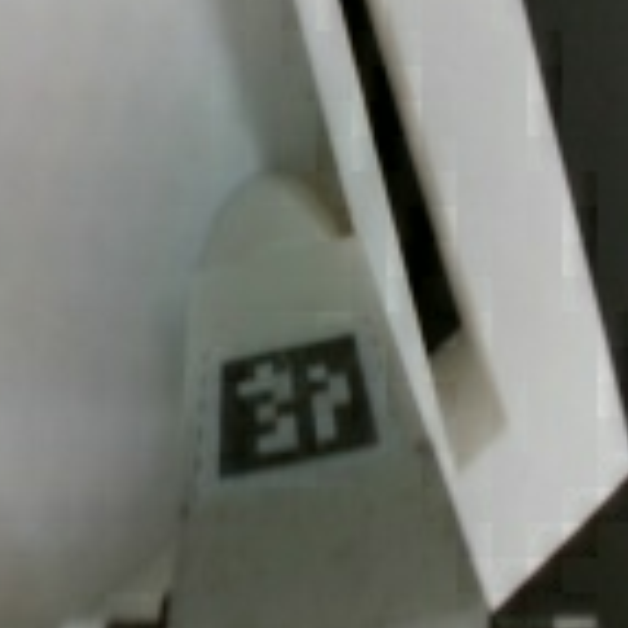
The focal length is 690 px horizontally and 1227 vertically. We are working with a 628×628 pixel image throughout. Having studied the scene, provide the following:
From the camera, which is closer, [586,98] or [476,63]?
[476,63]

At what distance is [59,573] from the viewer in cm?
14.1

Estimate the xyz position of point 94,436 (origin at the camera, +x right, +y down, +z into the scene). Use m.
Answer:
(-0.048, 0.015, 0.151)

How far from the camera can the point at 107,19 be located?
137 mm

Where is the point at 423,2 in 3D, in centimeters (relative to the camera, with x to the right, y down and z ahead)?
(1.9, -3.0, 11.9)

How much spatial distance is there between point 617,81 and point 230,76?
0.275ft

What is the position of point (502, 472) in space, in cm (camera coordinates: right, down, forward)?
(3.8, 1.8, 14.0)

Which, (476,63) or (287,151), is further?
(287,151)

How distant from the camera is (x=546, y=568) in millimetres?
172

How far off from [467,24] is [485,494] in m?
0.05

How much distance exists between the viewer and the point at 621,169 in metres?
0.16

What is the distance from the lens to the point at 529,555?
0.14 metres

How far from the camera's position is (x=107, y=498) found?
5.78 inches

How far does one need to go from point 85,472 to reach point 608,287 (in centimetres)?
12.0

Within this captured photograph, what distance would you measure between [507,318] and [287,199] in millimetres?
44

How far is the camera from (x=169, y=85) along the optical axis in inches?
5.53

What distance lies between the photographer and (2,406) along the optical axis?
0.15 metres

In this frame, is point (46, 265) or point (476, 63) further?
point (46, 265)

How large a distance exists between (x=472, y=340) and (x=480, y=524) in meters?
0.02

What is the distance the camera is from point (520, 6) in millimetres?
121

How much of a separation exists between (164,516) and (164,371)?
0.059ft
